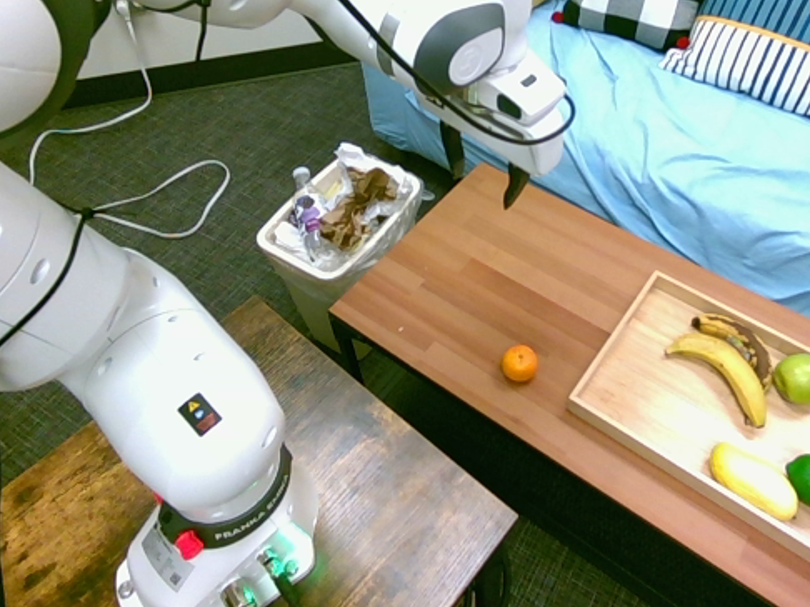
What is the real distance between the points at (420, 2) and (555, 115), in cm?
20.5
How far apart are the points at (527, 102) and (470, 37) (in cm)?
12.8
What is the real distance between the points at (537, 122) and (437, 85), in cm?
15.0
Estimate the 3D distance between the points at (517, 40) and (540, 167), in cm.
14.7
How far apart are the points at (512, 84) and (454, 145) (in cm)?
17.9
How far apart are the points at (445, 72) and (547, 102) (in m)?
0.15
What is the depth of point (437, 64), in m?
0.59
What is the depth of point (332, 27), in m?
0.63
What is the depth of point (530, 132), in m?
0.73
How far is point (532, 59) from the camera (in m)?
0.73
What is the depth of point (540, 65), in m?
0.73
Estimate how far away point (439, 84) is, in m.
0.60
